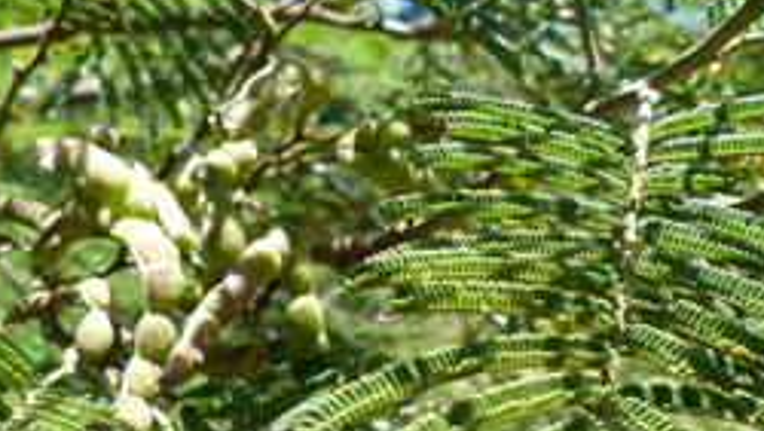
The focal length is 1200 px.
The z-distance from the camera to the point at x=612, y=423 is 17.3 centimeters.
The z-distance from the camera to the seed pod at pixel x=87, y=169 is 21.0 centimeters.
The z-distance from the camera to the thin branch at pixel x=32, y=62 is 25.2 centimeters.
